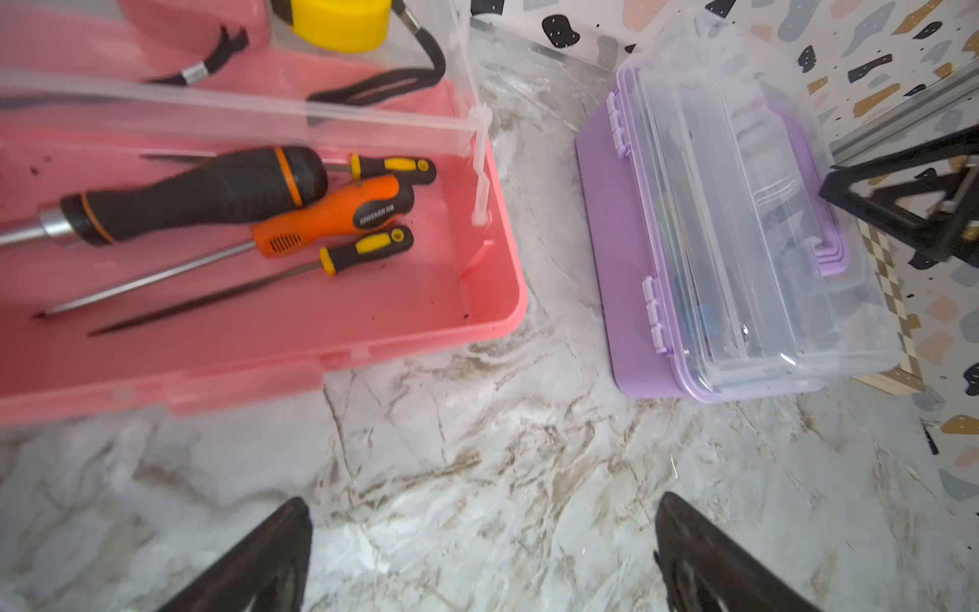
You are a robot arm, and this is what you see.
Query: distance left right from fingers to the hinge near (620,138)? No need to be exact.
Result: 11 cm right.
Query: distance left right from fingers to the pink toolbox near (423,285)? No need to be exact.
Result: 4 cm left.
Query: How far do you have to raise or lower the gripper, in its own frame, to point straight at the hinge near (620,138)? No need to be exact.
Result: 8 cm up.
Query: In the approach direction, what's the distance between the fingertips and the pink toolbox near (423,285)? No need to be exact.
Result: Around 16 cm.
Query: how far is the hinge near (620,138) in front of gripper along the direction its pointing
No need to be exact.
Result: Around 25 cm.
